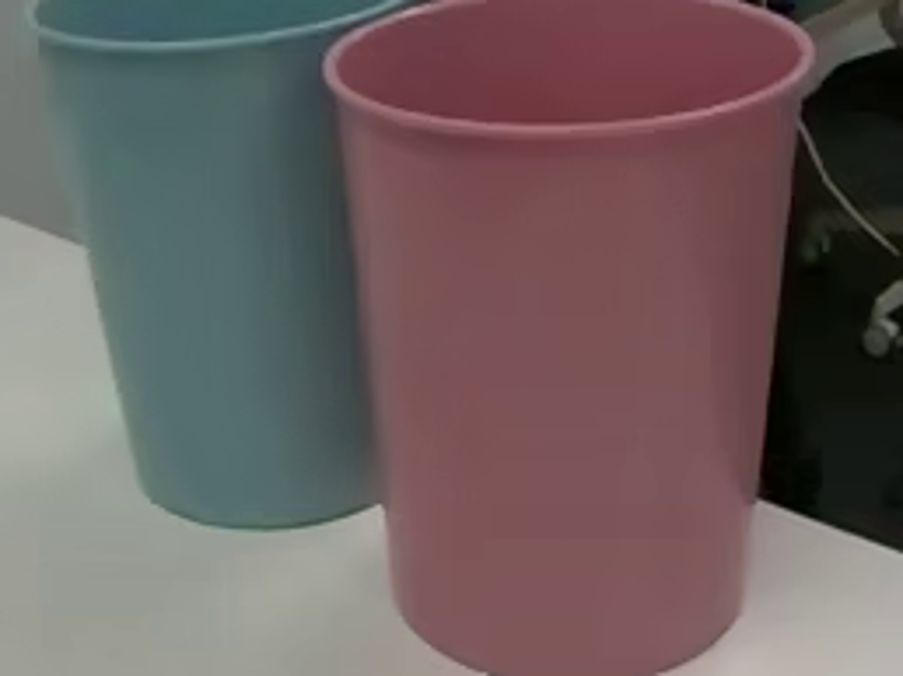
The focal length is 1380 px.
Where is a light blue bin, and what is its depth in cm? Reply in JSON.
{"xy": [201, 134], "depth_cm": 52.0}
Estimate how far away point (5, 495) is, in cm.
66.6
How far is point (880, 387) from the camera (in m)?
2.412
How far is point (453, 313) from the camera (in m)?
0.450
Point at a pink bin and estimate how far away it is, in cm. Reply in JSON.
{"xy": [572, 267], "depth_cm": 42.5}
